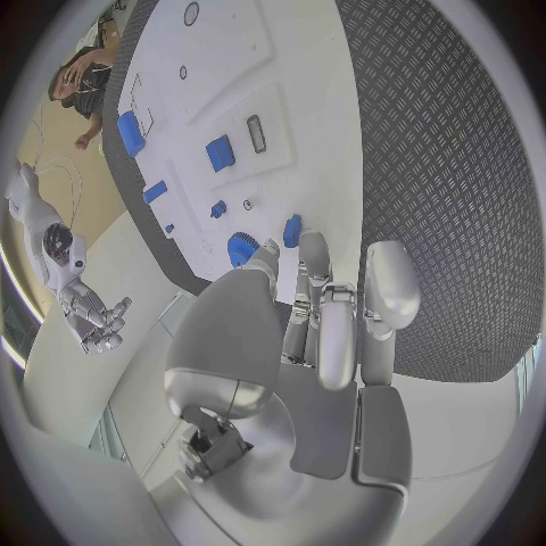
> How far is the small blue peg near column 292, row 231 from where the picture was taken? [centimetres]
13.1
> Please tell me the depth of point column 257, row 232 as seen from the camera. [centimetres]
17.7
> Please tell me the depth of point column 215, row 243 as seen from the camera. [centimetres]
23.4
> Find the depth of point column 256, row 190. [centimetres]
14.4
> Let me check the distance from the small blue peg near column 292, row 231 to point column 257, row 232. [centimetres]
5.9
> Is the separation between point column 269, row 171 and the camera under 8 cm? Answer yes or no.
No.
